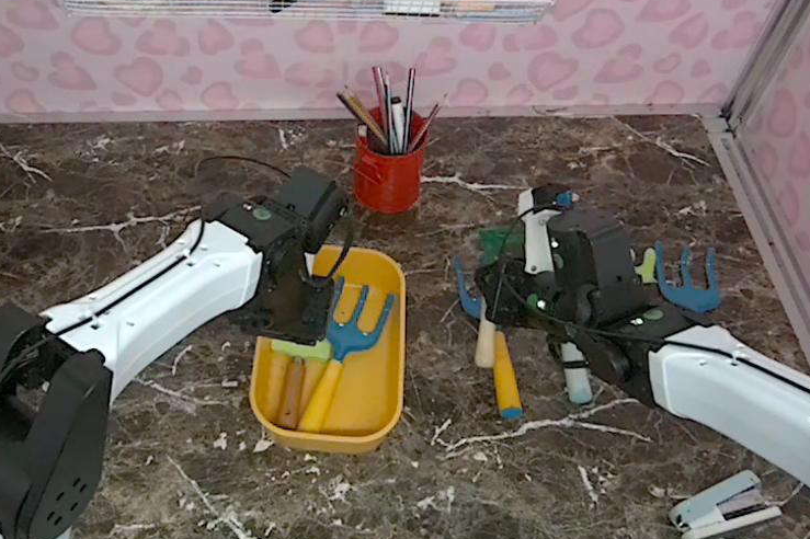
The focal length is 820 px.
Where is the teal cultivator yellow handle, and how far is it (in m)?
(688, 294), 1.037 m
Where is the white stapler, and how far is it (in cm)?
(739, 503), 84.7 cm
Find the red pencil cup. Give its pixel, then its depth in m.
(387, 165), 1.071 m
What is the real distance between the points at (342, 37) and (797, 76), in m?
0.632
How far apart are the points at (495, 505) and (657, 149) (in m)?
0.593
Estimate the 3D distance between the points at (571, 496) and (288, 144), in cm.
60.0
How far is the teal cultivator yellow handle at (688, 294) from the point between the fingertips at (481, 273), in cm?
31.7
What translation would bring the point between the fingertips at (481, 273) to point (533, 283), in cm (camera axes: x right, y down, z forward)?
2.6, -0.2, -11.1
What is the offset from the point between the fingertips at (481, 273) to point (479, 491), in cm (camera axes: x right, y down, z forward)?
-1.0, 23.0, -3.4
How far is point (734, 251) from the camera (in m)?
1.072
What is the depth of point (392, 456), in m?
0.904
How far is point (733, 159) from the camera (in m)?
1.210
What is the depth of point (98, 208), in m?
1.134
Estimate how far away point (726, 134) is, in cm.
124.0
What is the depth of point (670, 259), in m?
1.067
